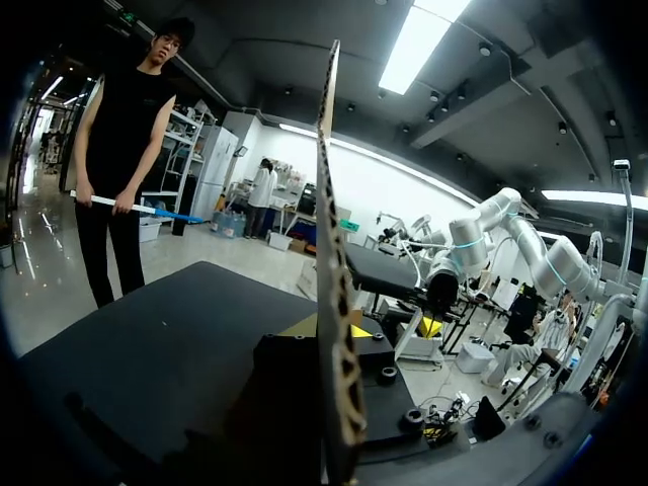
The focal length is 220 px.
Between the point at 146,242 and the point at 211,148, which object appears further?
the point at 211,148

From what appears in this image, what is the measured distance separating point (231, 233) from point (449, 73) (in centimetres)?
418.1

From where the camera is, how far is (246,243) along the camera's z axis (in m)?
3.62

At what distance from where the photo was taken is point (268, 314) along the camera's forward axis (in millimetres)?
534

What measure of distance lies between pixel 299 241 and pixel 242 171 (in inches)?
85.17

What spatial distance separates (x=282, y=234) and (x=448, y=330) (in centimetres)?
350.9

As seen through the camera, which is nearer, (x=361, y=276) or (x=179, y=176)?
(x=361, y=276)

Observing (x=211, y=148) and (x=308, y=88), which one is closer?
(x=211, y=148)

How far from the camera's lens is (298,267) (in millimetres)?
3345

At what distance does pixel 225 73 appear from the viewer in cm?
288.9

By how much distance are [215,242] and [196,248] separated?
51.1 cm

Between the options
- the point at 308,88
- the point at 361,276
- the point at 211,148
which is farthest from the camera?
the point at 308,88

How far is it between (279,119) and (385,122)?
239.6 cm

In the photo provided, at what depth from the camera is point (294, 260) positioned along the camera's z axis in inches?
142.61

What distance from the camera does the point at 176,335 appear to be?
1.019ft

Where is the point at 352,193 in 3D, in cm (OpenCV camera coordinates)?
(61.7, -99.9, 479.1)

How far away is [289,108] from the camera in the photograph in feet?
13.67

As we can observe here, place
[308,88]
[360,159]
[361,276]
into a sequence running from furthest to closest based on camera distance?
[360,159] > [308,88] > [361,276]

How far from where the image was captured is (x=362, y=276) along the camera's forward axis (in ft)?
4.25

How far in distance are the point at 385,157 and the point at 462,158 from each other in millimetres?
1889

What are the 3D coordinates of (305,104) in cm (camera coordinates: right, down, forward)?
(-46.2, -299.1, 413.8)

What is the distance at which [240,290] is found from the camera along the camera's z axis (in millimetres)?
601

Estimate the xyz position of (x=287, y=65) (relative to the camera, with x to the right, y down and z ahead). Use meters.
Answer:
(-0.685, -3.050, 2.831)
